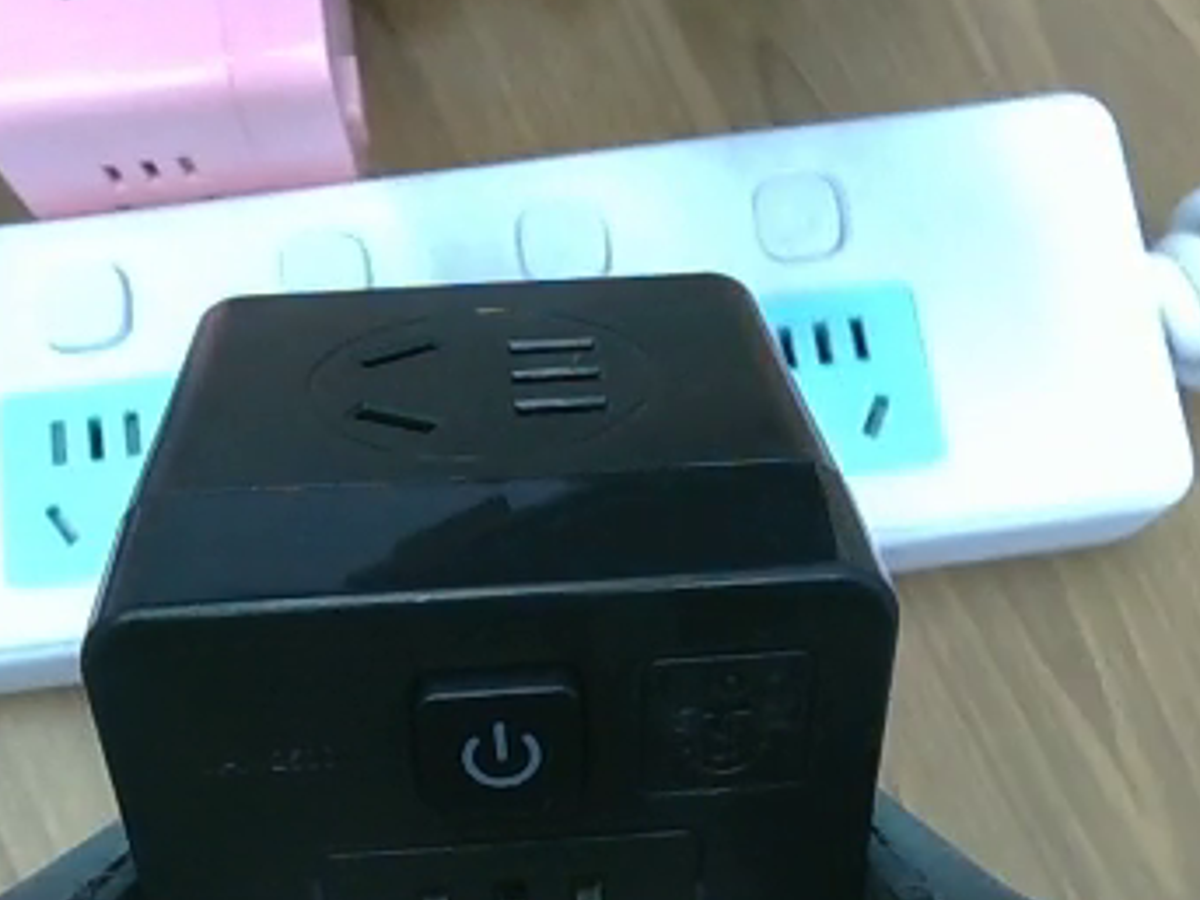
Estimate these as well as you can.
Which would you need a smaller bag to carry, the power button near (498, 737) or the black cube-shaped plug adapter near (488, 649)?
the power button
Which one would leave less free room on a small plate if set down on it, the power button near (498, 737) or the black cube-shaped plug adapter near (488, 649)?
the black cube-shaped plug adapter
